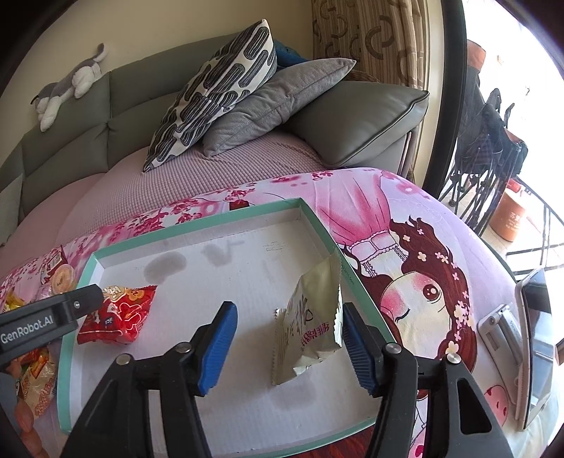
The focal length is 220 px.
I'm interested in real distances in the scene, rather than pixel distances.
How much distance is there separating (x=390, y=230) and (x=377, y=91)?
1.137ft

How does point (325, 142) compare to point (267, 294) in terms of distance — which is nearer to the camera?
point (267, 294)

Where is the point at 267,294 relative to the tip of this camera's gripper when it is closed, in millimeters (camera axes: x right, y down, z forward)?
(-18, 5, 64)

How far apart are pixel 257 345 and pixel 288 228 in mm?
142

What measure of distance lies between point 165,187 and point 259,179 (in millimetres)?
185

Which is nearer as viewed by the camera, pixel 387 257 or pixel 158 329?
pixel 158 329

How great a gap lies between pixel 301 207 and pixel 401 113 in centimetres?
33.4

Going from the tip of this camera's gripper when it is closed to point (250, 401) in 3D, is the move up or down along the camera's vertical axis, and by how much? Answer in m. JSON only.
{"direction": "down", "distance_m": 0.072}

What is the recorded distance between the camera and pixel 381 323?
138 millimetres

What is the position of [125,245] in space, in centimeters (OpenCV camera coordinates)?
(-20.2, -0.4, 21.8)

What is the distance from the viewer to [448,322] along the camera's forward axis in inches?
5.98

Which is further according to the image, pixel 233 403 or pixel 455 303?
pixel 455 303

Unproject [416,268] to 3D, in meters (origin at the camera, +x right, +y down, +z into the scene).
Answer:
(0.138, 0.021, 0.200)

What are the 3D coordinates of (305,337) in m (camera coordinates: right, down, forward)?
(0.010, 0.045, 0.103)

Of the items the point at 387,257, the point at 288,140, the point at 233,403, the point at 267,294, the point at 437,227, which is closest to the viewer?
the point at 233,403

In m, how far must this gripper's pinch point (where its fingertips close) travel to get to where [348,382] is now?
0.074

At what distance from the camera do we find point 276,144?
0.447 m

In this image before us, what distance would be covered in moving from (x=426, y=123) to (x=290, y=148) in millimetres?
594

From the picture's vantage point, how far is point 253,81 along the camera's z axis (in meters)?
0.349

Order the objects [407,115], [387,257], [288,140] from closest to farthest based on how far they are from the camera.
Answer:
[387,257], [407,115], [288,140]

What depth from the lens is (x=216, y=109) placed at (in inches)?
14.06

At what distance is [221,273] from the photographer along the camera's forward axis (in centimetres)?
21.3

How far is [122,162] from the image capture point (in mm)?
585

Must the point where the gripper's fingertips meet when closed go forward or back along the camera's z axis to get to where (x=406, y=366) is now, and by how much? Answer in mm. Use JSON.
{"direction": "back", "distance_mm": 68}

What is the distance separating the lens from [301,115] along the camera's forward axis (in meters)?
0.455

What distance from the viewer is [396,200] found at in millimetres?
291

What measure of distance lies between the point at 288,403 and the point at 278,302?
8.8cm
